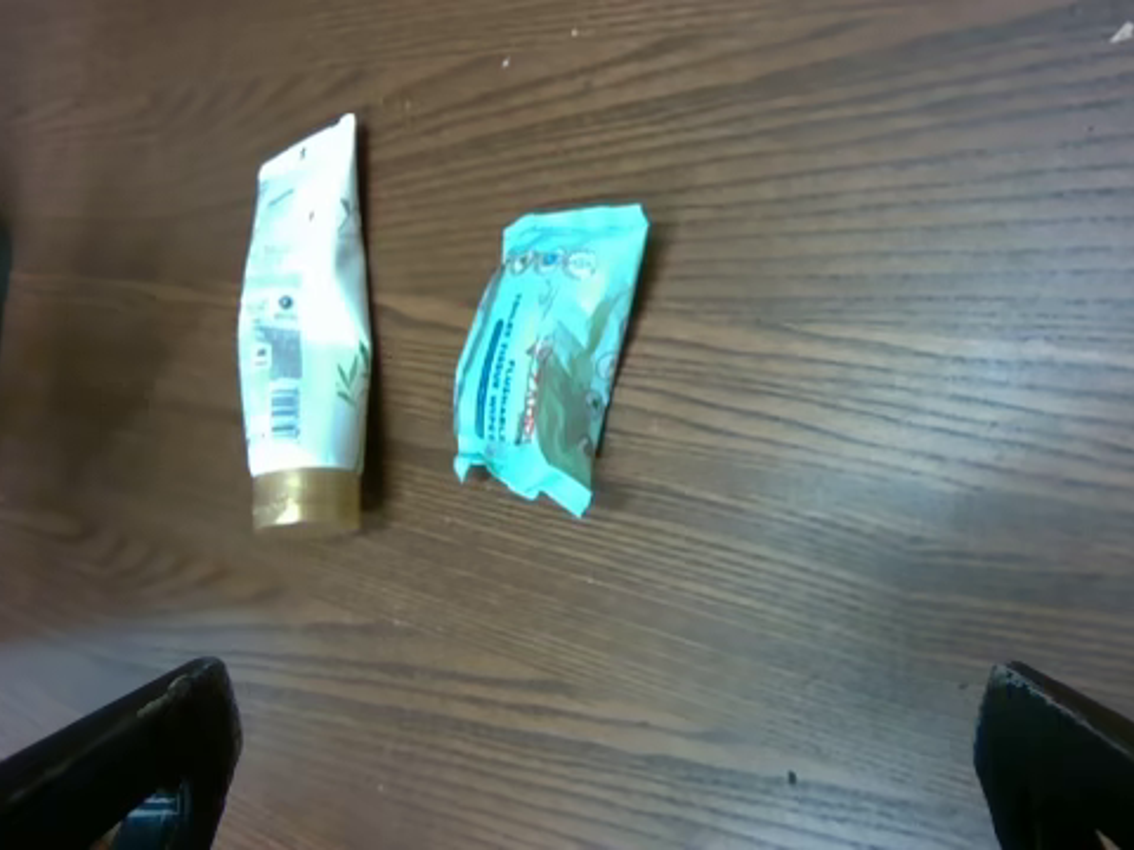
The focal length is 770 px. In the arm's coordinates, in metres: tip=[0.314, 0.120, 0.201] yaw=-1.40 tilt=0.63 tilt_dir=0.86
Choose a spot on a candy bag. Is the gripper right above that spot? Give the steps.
Candy bag: at (539, 362)
Going straight down, the gripper lands at: (845, 539)
Offset right in the picture ≈ -0.108 m
Offset up in the picture ≈ 0.066 m
Picture right, in the arm's axes = (cos(yaw), sin(yaw)) = (cos(-1.40), sin(-1.40)) = (0.170, -0.985)
Picture up, in the arm's axes = (-sin(yaw), cos(yaw)) = (0.985, 0.170)
Move = offset right × picture right + offset up × picture up = -0.108 × (0.170, -0.985) + 0.066 × (0.985, 0.170) = (0.047, 0.118) m
Target = tip + move = (0.314, 0.120) + (0.047, 0.118) = (0.361, 0.238) m
Length of the move = √(0.047² + 0.118²) = 0.127 m
Lined up (within 0.02 m)? 0.127 ≥ 0.02, so no
